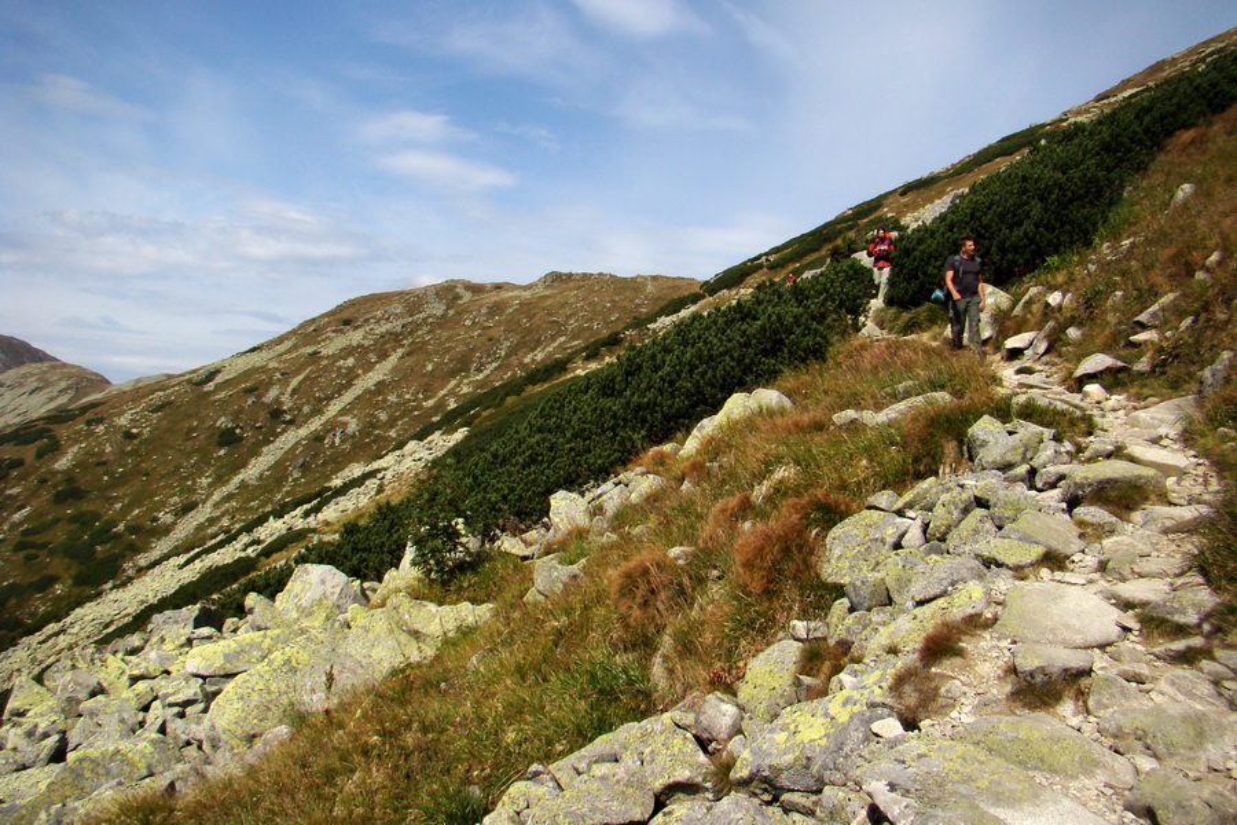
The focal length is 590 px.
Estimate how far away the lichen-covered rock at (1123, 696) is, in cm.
285.9
